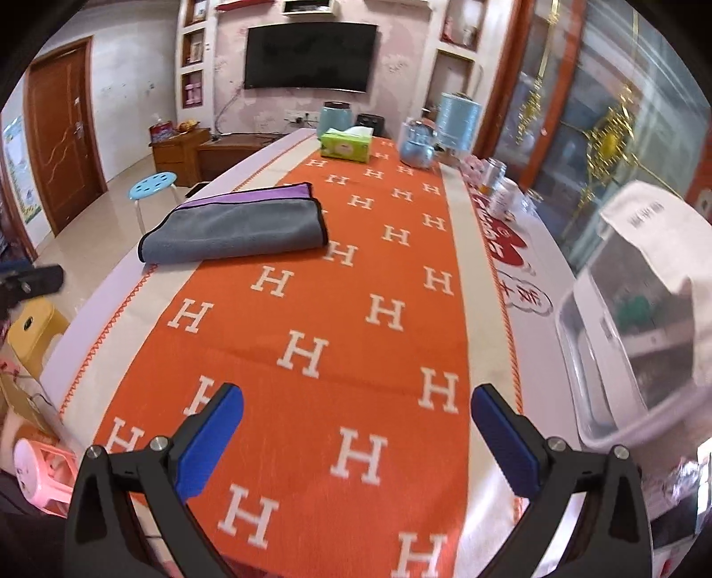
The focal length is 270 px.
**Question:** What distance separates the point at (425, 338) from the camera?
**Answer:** That's 12.4 inches.

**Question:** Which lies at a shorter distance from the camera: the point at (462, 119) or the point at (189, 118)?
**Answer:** The point at (462, 119), by the look of it.

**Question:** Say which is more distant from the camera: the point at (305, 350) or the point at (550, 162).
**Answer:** The point at (550, 162), it's more distant.

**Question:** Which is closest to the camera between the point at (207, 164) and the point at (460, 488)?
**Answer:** It's the point at (460, 488).

